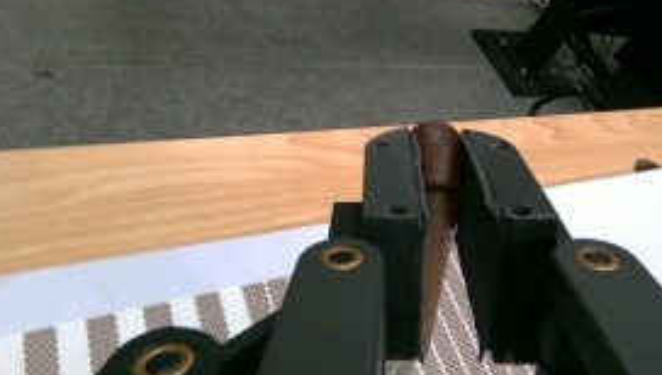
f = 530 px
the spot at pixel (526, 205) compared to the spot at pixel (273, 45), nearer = The spot at pixel (526, 205)
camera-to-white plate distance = No white plate in view
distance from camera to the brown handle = 10.5 cm
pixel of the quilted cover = Not in the image
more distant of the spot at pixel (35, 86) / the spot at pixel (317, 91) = The spot at pixel (317, 91)
